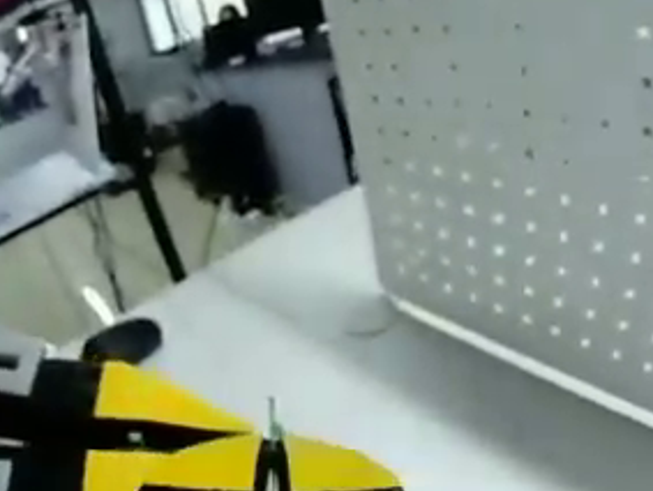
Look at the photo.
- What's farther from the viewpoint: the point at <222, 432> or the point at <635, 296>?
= point at <635, 296>
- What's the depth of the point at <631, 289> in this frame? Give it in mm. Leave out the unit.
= 260
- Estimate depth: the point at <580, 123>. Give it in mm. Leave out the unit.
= 243
